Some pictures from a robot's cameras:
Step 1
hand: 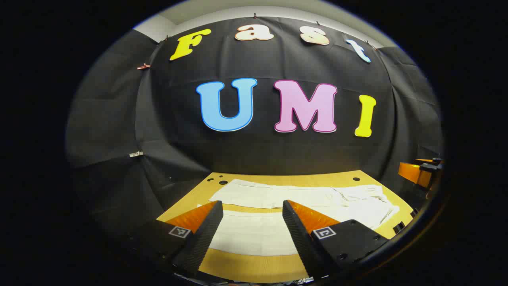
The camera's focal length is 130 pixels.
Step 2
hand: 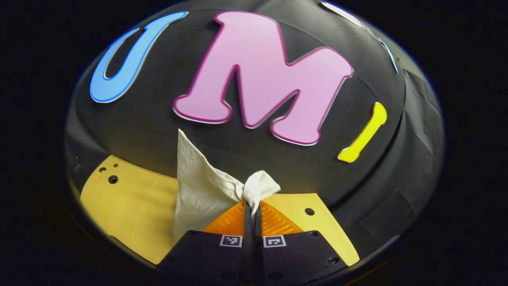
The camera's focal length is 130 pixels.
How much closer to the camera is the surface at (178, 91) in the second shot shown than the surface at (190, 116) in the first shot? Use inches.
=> 18.7
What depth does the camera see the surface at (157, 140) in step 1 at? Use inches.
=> 27.1
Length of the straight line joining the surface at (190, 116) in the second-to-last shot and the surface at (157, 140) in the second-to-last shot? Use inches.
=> 12.8
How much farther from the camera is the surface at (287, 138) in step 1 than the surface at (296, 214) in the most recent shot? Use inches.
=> 7.8
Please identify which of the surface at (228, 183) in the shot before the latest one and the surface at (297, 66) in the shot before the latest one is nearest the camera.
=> surface at (297, 66) in the shot before the latest one
